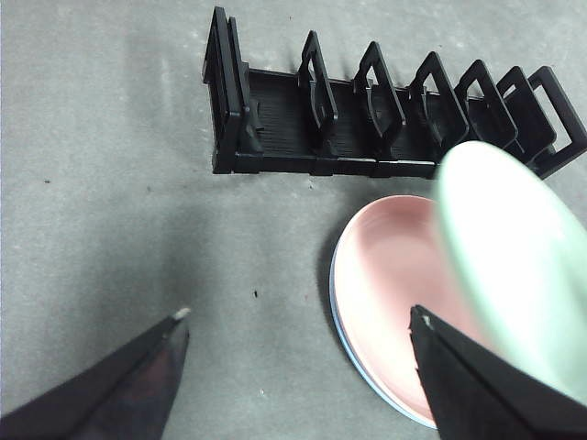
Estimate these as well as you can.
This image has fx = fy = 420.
The pink plate located at <385, 293> appears at a camera distance of 14.6 inches.
Looking through the camera, point <277, 48> is about 18.5 inches away.
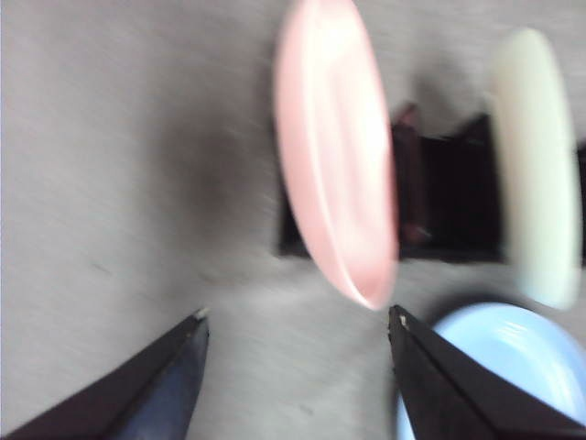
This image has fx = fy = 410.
Point <84, 339> appears at a camera distance of 11.2 inches.
Looking through the camera, point <153, 272> is about 12.0 inches away.
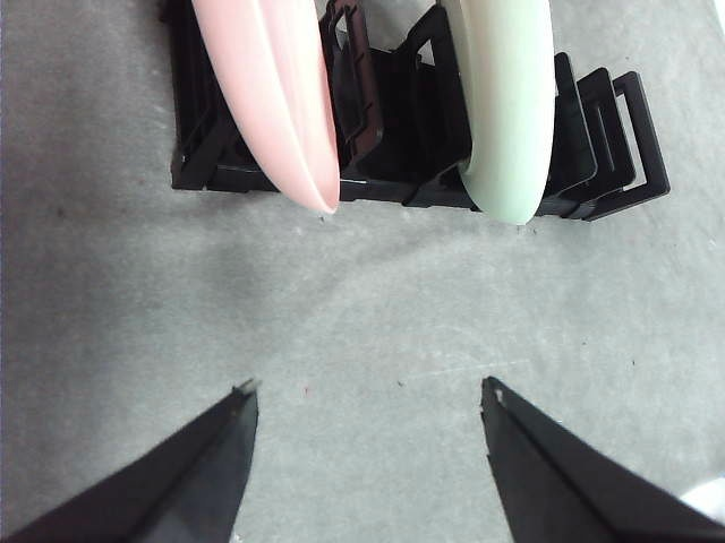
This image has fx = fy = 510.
The pink plate located at <271, 92> appears at a camera distance of 6.9 inches.
Looking through the camera, the rack located at <392, 126> is about 14.4 inches away.
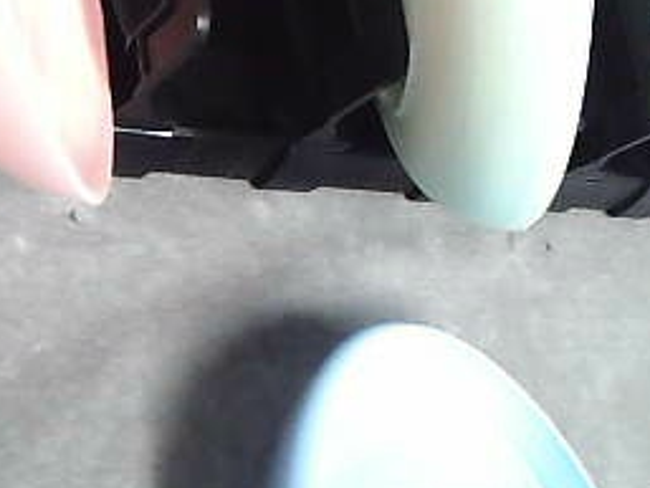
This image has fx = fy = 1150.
Point <362, 324> appears at a camera distance of 15.4 inches.
Looking through the camera, the black rack located at <239, 36> is about 14.5 inches away.
